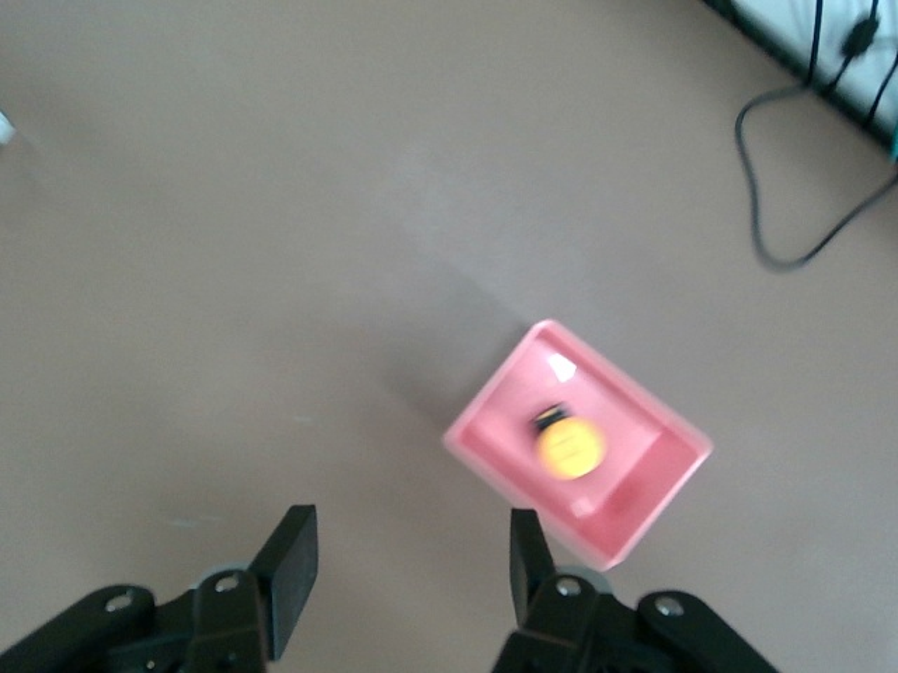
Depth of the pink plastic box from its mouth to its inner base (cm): 6.5
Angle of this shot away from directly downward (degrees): 3
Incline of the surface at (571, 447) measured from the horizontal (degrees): 2
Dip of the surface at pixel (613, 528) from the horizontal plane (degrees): 84
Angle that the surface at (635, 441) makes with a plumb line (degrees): 88
